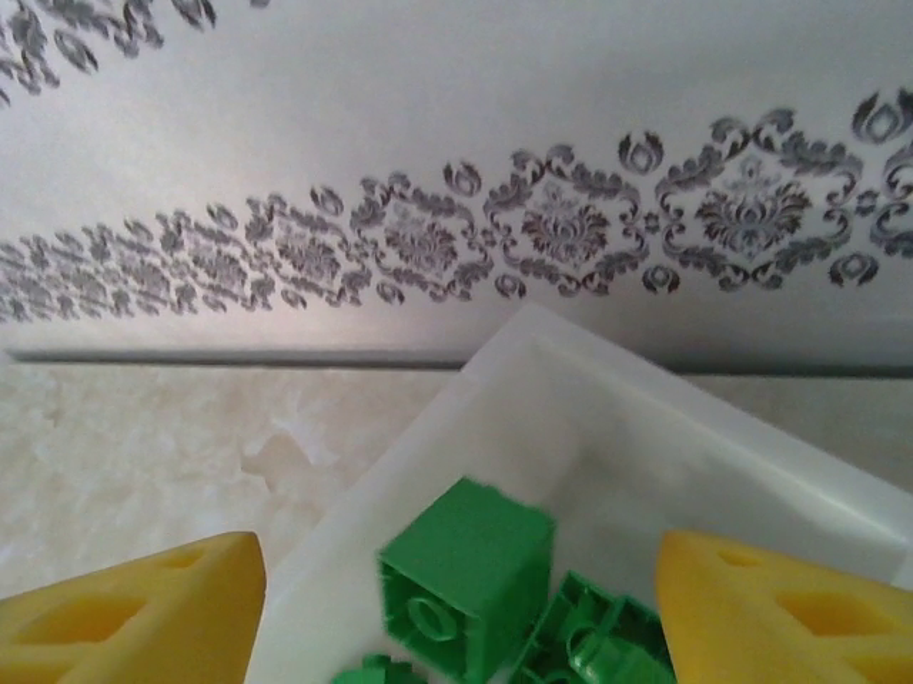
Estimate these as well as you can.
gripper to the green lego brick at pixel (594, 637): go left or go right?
The answer is right.

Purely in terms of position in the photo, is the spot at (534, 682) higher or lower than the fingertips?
In the photo, the spot at (534, 682) appears lower than the fingertips.

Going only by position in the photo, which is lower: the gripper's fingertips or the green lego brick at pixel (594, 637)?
The green lego brick at pixel (594, 637) is lower in the photo.

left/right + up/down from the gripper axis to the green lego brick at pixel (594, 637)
Move 30 mm right and 40 mm down.

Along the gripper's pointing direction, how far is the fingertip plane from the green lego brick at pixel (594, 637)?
I'd say 15 mm.

